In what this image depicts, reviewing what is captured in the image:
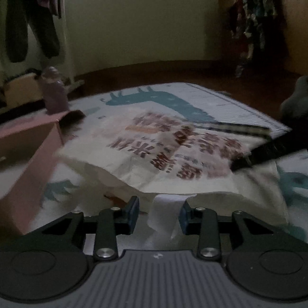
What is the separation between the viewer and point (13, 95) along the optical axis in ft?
2.582

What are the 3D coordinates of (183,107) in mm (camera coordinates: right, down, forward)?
(84, -134, 492)

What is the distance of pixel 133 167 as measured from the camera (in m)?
0.187

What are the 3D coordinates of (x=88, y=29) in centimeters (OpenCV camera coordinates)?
(-56.6, -106.4, 115.9)

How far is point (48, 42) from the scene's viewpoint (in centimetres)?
91.7

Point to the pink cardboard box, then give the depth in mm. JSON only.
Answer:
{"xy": [14, 151], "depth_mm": 331}

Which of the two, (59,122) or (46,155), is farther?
(59,122)

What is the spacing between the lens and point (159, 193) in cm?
16.5

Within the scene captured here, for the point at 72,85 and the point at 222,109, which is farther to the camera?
the point at 72,85

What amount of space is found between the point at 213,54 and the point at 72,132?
1592mm

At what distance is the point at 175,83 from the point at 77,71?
1.005 meters

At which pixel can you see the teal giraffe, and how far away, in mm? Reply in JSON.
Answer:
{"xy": [175, 103], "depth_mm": 529}

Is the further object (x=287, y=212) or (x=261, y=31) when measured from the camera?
(x=261, y=31)

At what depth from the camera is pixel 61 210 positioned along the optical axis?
0.205 meters

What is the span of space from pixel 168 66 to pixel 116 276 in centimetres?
164.0

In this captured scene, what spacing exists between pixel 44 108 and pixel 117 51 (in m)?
0.884

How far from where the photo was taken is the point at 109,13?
1126 millimetres

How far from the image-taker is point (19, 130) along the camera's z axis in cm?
31.9

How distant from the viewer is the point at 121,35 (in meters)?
1.263
